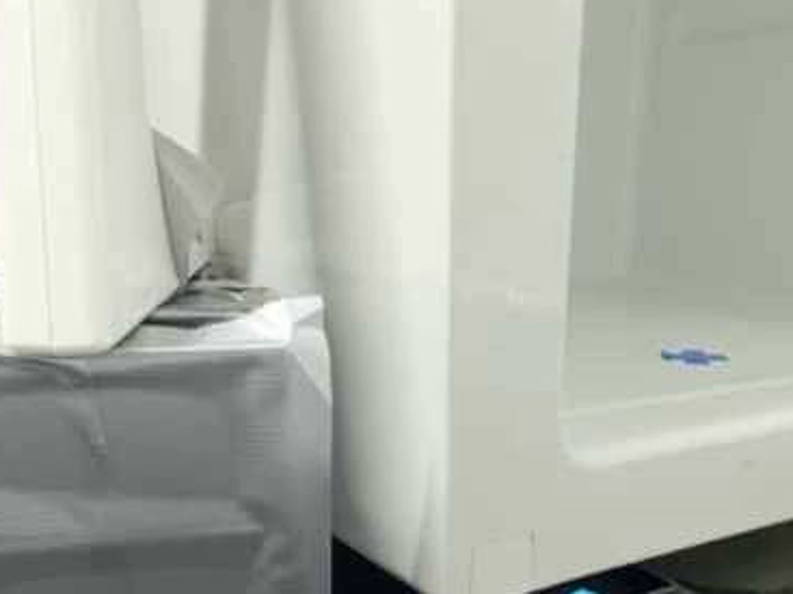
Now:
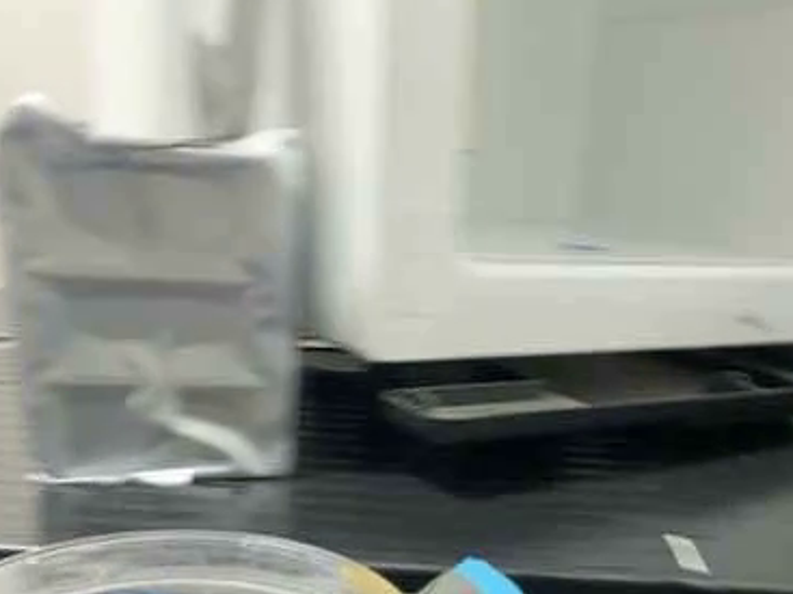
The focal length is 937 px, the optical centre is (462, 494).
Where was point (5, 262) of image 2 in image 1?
out of view
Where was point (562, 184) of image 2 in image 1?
[615, 241]
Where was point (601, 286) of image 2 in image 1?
[757, 446]
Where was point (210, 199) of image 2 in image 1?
[192, 418]
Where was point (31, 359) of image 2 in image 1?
out of view
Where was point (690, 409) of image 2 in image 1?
out of view
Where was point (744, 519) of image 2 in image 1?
out of view
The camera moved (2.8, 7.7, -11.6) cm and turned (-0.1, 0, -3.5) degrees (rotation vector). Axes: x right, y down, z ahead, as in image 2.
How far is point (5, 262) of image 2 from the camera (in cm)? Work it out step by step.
Same point in image 1: out of view, so can't triangulate
Estimated depth ≈ 30.2 cm
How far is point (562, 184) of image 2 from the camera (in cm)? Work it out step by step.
Same point in image 1: (615, 241)
Lens distortion: small
Without the rotation = (615, 241) rotated by (0.1, 0, 3.5) degrees = (630, 249)
Disparity in x = 630 - 562 = 68 px
Pixels from centre = 630 - 462 = 168 px
Depth = (focal length × move right - pixels from centre × move ahead) / disparity = (937 × 2.8 - 168 × (-11.6)) / 68 = (2623.6 - (-1948.8)) / 68 = 4572.4 / 68 = 67.2 cm
